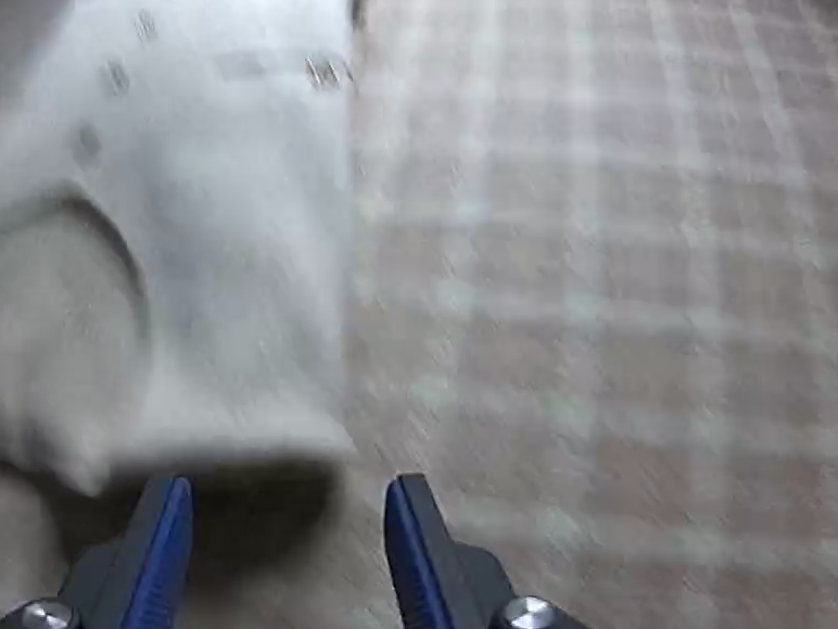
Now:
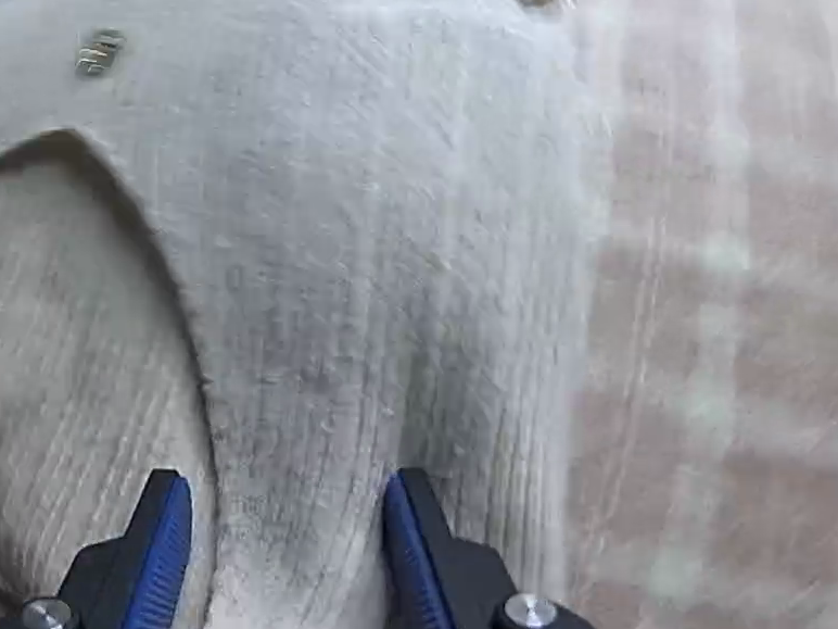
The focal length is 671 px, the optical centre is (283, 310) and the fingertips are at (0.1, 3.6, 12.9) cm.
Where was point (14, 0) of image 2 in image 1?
[17, 118]
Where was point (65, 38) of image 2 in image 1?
[58, 137]
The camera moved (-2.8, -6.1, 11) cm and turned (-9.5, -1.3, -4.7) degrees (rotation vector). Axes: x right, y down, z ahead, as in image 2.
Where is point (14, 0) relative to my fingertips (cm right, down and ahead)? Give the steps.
Match in image 1: (17, 118)
Lens distortion: too large to triangulate
Depth ≈ 19.7 cm
Right of the camera ≈ -9.1 cm
Down from the camera ≈ -10.5 cm
Offset = (right, down, depth) − fingertips = (-9.1, -10.5, 19.7) − (0.1, 3.6, 12.9) = (-9.2, -14.1, 6.8) cm
Would closing now pinch that exact spot? no
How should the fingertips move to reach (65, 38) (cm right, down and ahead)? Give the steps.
Match in image 1: (58, 137)
Lens distortion: too large to triangulate
Depth ≈ 18.0 cm
Right of the camera ≈ -6.5 cm
Down from the camera ≈ -8.1 cm
Offset = (right, down, depth) − fingertips = (-6.5, -8.1, 18.0) − (0.1, 3.6, 12.9) = (-6.6, -11.7, 5.1) cm
Would closing now pinch that exact spot? no
